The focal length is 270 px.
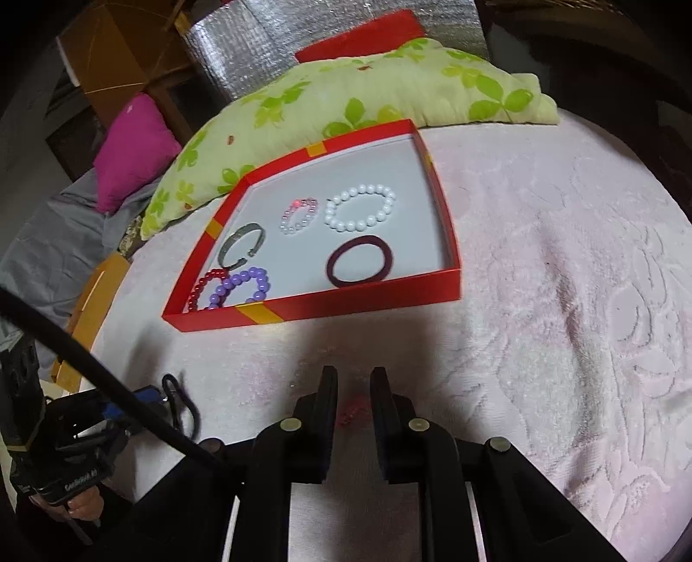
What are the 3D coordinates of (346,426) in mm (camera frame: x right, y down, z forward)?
(-2, 68, 137)

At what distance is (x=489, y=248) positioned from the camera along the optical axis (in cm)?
17.3

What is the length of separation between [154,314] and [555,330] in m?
0.419

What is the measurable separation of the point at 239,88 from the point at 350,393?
1126mm

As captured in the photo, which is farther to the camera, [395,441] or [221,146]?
[221,146]

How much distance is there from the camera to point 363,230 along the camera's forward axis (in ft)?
0.702

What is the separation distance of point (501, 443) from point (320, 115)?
1.371 feet

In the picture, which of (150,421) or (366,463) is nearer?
(150,421)

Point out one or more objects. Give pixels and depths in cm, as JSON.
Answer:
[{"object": "red tray", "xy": [302, 309], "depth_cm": 17.5}]

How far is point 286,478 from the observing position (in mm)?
61

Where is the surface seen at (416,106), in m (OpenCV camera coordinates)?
(0.091, -0.275, 0.287)

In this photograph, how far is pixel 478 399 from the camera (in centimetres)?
12.1

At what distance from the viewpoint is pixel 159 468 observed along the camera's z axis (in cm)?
16.1

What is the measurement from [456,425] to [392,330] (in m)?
0.069

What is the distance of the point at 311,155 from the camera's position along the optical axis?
331 mm

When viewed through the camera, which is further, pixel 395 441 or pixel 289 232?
pixel 289 232

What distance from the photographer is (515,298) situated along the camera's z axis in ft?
0.475

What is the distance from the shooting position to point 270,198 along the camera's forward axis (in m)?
0.319
